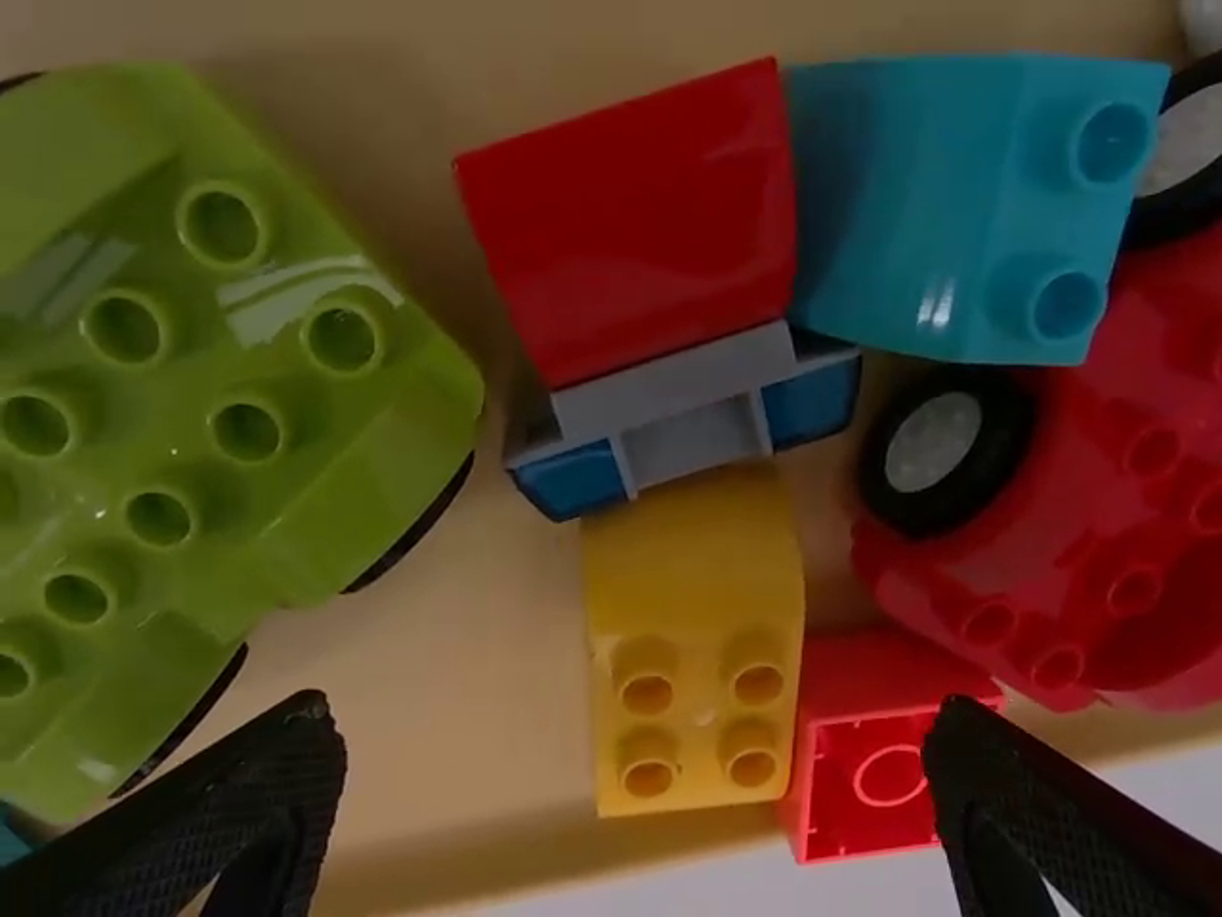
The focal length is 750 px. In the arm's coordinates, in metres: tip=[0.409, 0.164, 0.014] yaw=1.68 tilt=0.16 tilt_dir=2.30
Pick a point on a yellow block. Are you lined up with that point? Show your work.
Yellow block: at (694, 639)
Where the gripper would land: (618, 672)
Error right in the picture ≈ 0.011 m
Error up in the picture ≈ 0.004 m
Picture right, in the arm's axes = (cos(yaw), sin(yaw)) = (cos(1.68), sin(1.68)) = (-0.109, 0.994)
Picture up, in the arm's axes = (-sin(yaw), cos(yaw)) = (-0.994, -0.109)
Move = error right × picture right + error up × picture up = 0.011 × (-0.109, 0.994) + 0.004 × (-0.994, -0.109) = (-0.005, 0.010) m
Target = tip + move = (0.409, 0.164) + (-0.005, 0.010) = (0.404, 0.174) m
Distance to move = √((-0.005)² + 0.010²) = 0.011 m
Lined up (within 0.02 m)? 0.011 < 0.02, so yes
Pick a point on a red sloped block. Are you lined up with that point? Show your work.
Red sloped block: at (638, 220)
Where the gripper would land: (618, 672)
Error right in the picture ≈ 0.003 m
Error up in the picture ≈ 0.062 m
Picture right, in the arm's axes = (cos(yaw), sin(yaw)) = (cos(1.68), sin(1.68)) = (-0.109, 0.994)
Picture up, in the arm's axes = (-sin(yaw), cos(yaw)) = (-0.994, -0.109)
Move = error right × picture right + error up × picture up = 0.003 × (-0.109, 0.994) + 0.062 × (-0.994, -0.109) = (-0.062, -0.004) m
Target = tip + move = (0.409, 0.164) + (-0.062, -0.004) = (0.347, 0.160) m
Distance to move = √((-0.062)² + (-0.004)²) = 0.062 m
Lined up (within 0.02 m)? 0.062 ≥ 0.02, so no
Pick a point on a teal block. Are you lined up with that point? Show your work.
Teal block: at (972, 201)
Where the gripper would land: (618, 672)
Error right in the picture ≈ 0.038 m
Error up in the picture ≈ 0.064 m
Picture right, in the arm's axes = (cos(yaw), sin(yaw)) = (cos(1.68), sin(1.68)) = (-0.109, 0.994)
Picture up, in the arm's axes = (-sin(yaw), cos(yaw)) = (-0.994, -0.109)
Move = error right × picture right + error up × picture up = 0.038 × (-0.109, 0.994) + 0.064 × (-0.994, -0.109) = (-0.068, 0.031) m
Target = tip + move = (0.409, 0.164) + (-0.068, 0.031) = (0.341, 0.195) m
Distance to move = √((-0.068)² + 0.031²) = 0.075 m
Lined up (within 0.02 m)? 0.075 ≥ 0.02, so no
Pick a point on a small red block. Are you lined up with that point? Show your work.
Small red block: at (869, 755)
Where the gripper would land: (618, 672)
Error right in the picture ≈ 0.040 m
Error up in the picture ≈ -0.019 m
Picture right, in the arm's axes = (cos(yaw), sin(yaw)) = (cos(1.68), sin(1.68)) = (-0.109, 0.994)
Picture up, in the arm's axes = (-sin(yaw), cos(yaw)) = (-0.994, -0.109)
Move = error right × picture right + error up × picture up = 0.040 × (-0.109, 0.994) + (-0.019) × (-0.994, -0.109) = (0.015, 0.042) m
Target = tip + move = (0.409, 0.164) + (0.015, 0.042) = (0.424, 0.206) m
Distance to move = √(0.015² + 0.042²) = 0.045 m
Lined up (within 0.02 m)? 0.045 ≥ 0.02, so no
